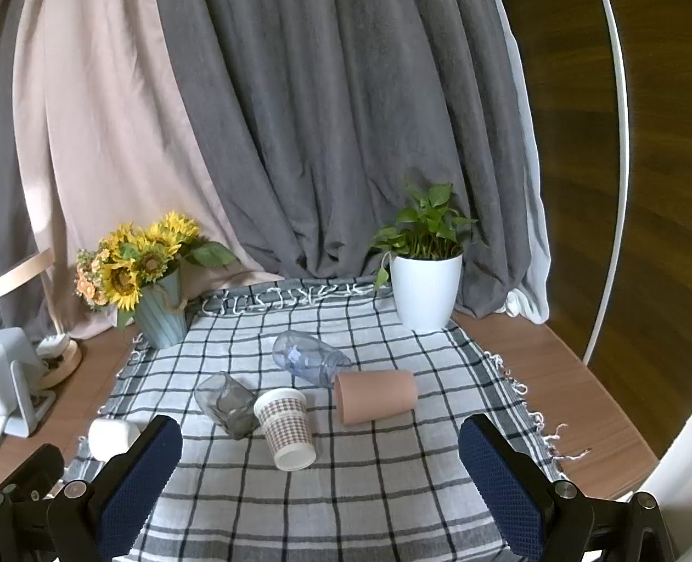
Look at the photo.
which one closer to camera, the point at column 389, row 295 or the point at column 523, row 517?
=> point at column 523, row 517
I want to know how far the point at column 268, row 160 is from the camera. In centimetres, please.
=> 65.3
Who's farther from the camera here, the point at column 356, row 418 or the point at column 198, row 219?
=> point at column 198, row 219
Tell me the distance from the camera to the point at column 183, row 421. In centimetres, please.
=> 45.0
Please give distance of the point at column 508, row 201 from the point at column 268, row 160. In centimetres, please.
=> 47.8
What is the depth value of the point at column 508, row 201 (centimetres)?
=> 58.0
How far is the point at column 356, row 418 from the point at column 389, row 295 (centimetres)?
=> 39.4
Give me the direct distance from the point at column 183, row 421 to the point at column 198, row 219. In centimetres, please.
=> 43.8
